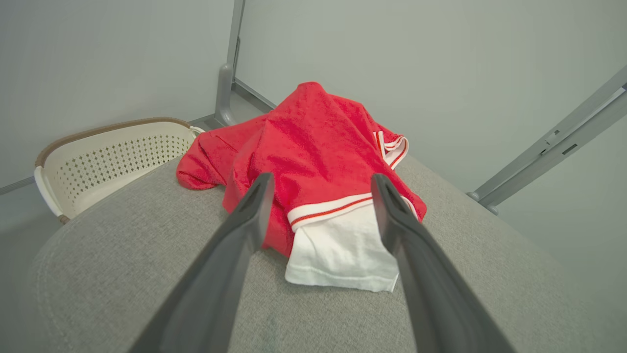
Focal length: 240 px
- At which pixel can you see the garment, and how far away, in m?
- <313, 157>, 0.243 m
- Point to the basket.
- <108, 157>
